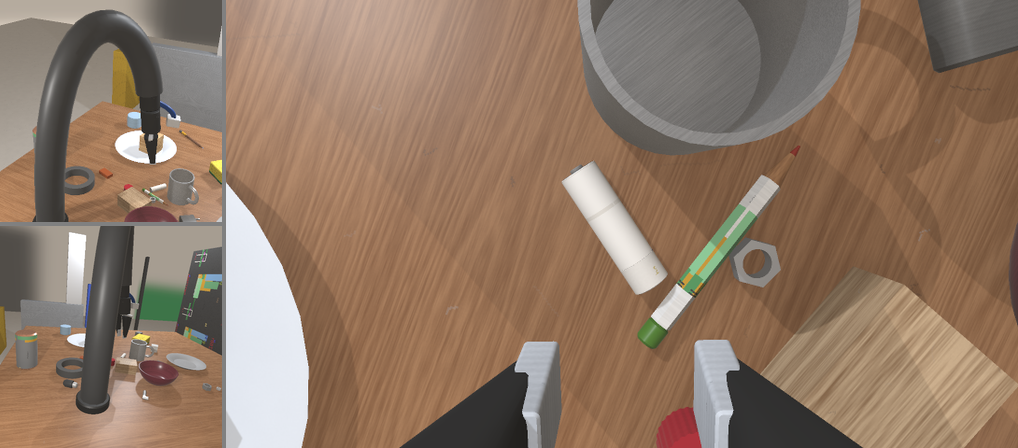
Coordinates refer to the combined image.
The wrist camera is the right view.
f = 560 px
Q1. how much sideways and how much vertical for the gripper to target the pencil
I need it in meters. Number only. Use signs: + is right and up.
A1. +0.033, +0.002

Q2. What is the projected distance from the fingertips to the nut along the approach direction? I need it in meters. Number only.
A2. 0.096

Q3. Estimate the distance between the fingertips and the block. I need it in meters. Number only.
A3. 0.112

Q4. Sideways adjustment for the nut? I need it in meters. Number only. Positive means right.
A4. +0.053

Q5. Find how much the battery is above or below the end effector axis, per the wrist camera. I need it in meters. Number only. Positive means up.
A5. +0.013

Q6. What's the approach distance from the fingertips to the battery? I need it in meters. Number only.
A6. 0.086

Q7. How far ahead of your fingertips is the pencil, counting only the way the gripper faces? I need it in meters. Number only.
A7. 0.093

